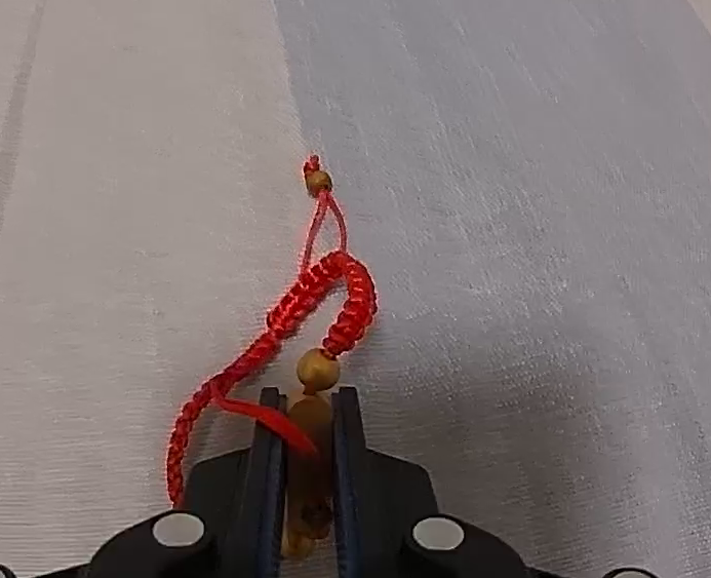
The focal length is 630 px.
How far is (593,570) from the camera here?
0.13m

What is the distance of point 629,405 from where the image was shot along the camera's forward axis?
0.14 metres

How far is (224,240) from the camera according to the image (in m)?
0.16

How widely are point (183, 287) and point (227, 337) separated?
1.8cm

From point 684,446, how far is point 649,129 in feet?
0.29

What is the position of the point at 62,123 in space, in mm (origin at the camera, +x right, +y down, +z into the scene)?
(-90, -50, 174)

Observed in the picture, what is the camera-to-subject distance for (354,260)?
151mm

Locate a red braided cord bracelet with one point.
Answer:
[358, 298]

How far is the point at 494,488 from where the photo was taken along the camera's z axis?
0.436ft

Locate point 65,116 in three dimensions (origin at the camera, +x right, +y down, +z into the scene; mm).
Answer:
(-89, -53, 175)

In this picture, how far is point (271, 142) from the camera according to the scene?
0.17 meters

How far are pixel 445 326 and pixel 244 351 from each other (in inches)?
1.85

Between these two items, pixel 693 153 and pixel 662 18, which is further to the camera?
pixel 662 18

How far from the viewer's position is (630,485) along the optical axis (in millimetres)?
132

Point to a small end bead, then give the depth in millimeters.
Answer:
[319,179], 160 millimeters

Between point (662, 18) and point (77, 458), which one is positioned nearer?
point (77, 458)

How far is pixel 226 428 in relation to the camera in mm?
136

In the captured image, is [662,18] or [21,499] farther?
[662,18]

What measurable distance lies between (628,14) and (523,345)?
123 mm
